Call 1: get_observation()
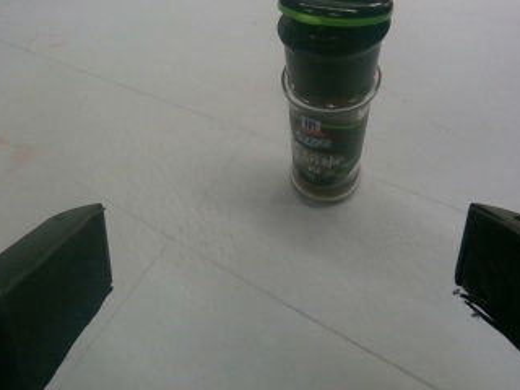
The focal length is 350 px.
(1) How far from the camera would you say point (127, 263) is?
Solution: 204 mm
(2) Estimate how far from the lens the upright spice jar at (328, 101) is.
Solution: 146 mm
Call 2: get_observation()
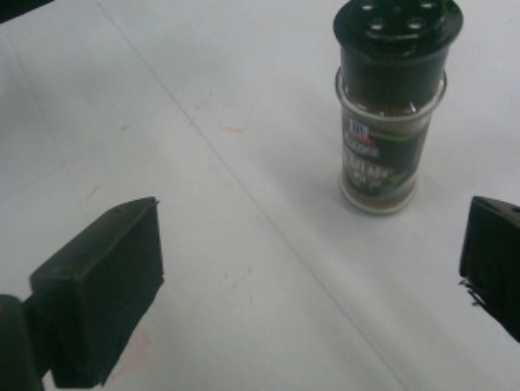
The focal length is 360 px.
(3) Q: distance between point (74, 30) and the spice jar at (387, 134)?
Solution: 345 mm
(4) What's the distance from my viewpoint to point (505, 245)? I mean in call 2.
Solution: 78 mm
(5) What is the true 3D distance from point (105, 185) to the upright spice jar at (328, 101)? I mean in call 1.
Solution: 167 mm
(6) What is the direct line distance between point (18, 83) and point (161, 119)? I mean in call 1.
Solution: 164 mm
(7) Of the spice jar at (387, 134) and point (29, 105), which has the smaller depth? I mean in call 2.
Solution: The spice jar at (387, 134)
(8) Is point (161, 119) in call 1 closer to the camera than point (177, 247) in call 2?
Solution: No
